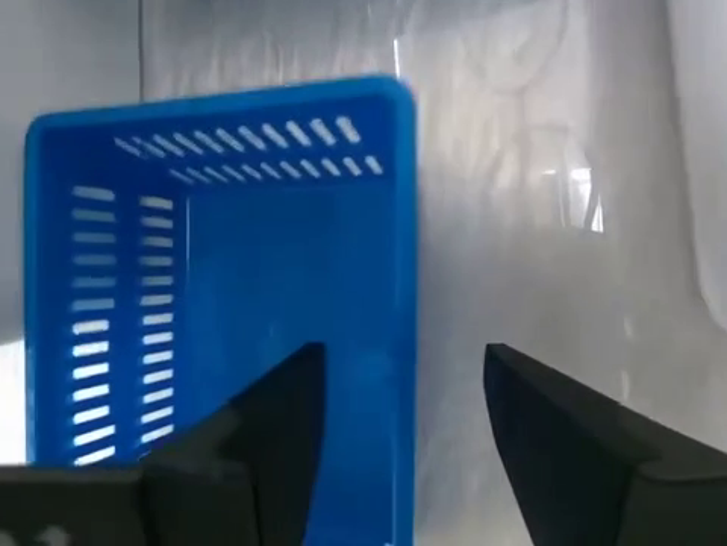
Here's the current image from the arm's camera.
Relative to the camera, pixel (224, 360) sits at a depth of 18 cm.
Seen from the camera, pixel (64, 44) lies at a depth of 16 cm.
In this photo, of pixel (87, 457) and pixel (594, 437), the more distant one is pixel (87, 457).
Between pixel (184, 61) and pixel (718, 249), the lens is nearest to pixel (718, 249).
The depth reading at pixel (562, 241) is 15 cm.
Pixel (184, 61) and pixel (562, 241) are 15 cm apart.
